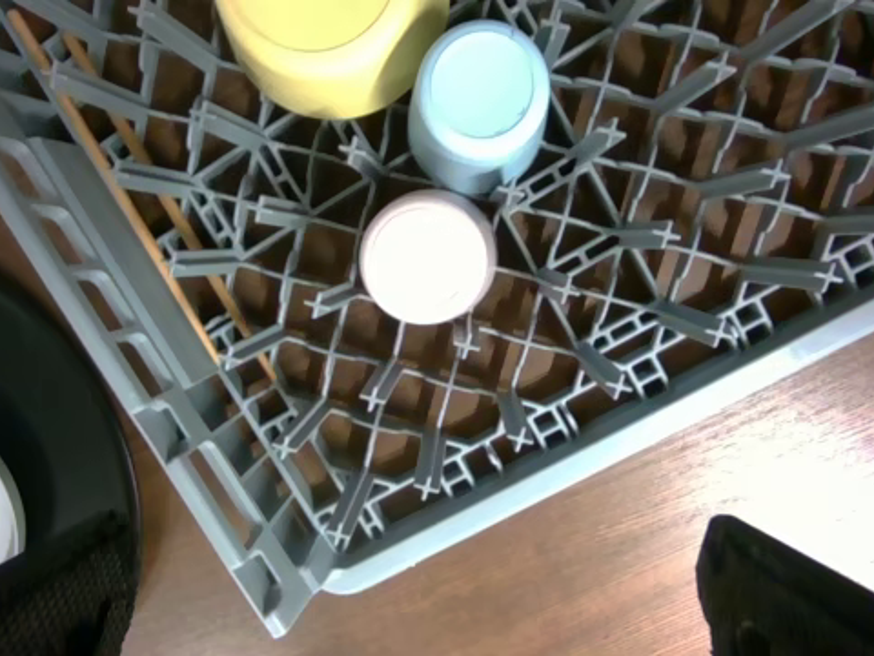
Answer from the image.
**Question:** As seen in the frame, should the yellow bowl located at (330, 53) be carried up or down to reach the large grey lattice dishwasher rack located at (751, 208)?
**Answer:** down

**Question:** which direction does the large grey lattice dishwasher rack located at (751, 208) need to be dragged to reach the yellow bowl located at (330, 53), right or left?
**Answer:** left

